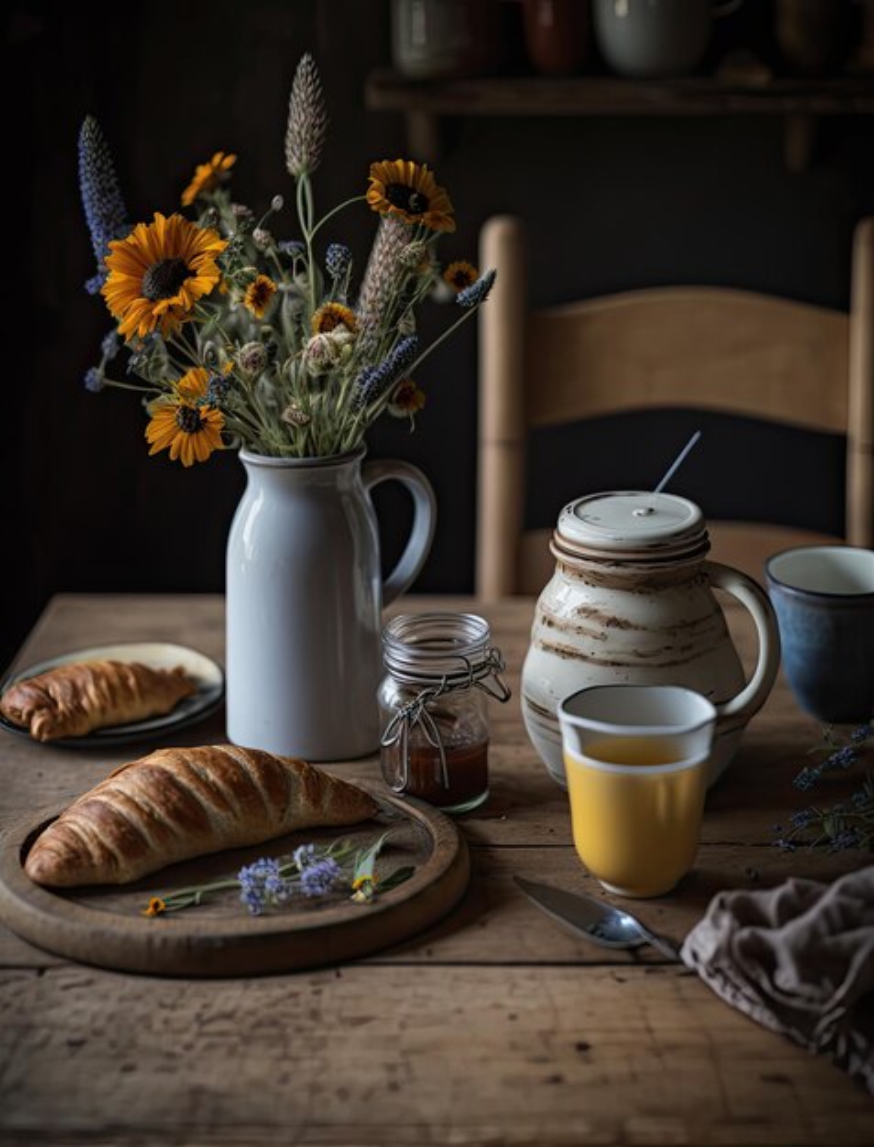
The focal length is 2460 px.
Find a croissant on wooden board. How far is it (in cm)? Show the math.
Position in the image: (185, 814)
Opposite edges: (28, 854), (358, 788)
Span in the image = sqrt((358 - 28)**2 + (854 - 788)**2) = 337 px
True span ~ 20.7 cm
Depth = focal length * true span / span in the image = 2460 * 20.7 / 337 = 151.1 cm
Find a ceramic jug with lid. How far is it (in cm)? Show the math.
Position in the image: (640, 616)
Opposite edges: (552, 550), (764, 697)
Span in the image = sqrt((764 - 552)**2 + (697 - 550)**2) = 258 px
True span ~ 16.6 cm
Depth = focal length * true span / span in the image = 2460 * 16.6 / 258 = 158.3 cm
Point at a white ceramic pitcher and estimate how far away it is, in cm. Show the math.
Position in the image: (314, 603)
Opposite edges: (292, 753), (332, 460)
Span in the image = sqrt((332 - 292)**2 + (753 - 460)**2) = 296 px
True span ~ 19.9 cm
Depth = focal length * true span / span in the image = 2460 * 19.9 / 296 = 165.4 cm
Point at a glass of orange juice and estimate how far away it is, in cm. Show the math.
Position in the image: (636, 781)
Opposite edges: (636, 686), (638, 895)
Span in the image = sqrt((638 - 636)**2 + (895 - 686)**2) = 209 px
True span ~ 12.5 cm
Depth = focal length * true span / span in the image = 2460 * 12.5 / 209 = 147.1 cm
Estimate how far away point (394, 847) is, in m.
1.538
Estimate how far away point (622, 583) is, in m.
1.577
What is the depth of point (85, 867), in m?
1.475
